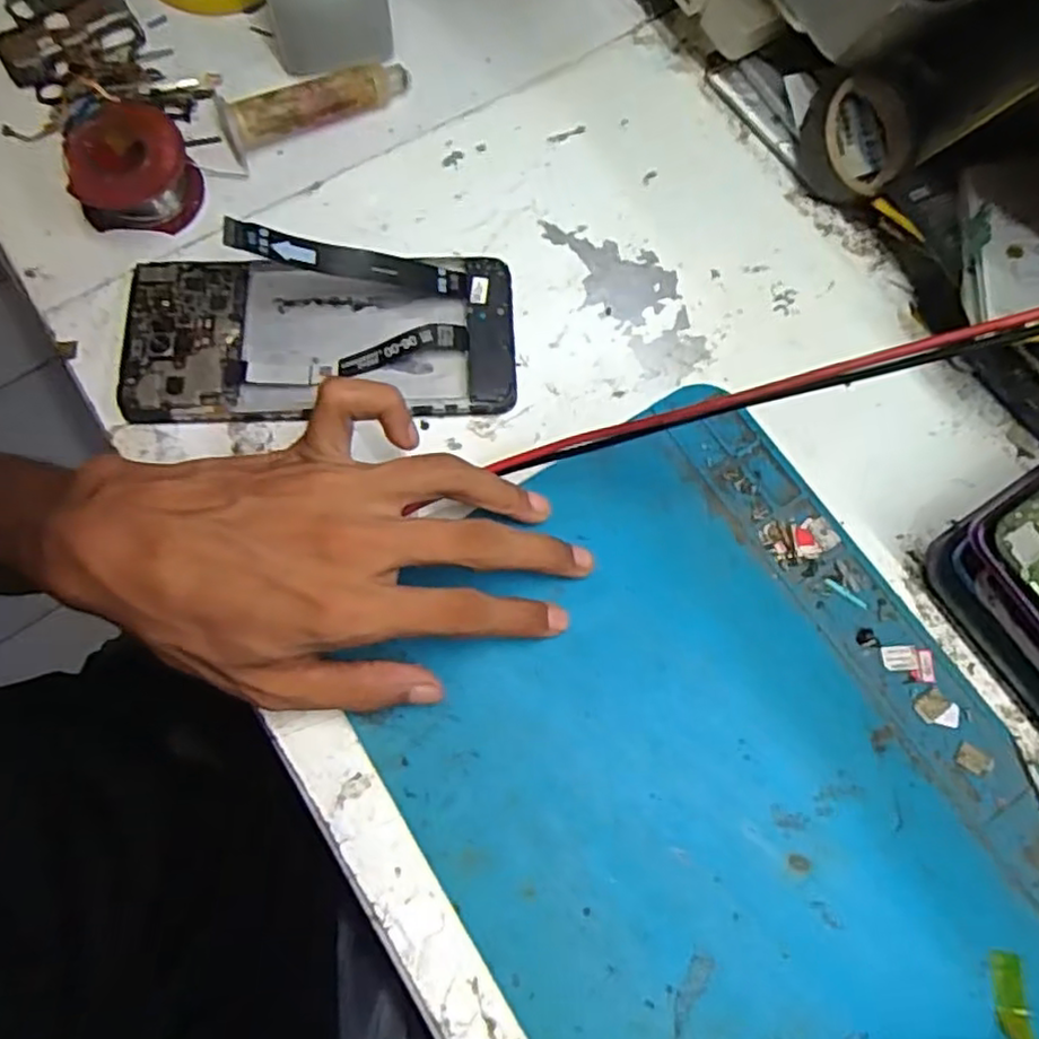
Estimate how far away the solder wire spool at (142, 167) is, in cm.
32.7
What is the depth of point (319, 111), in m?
0.34
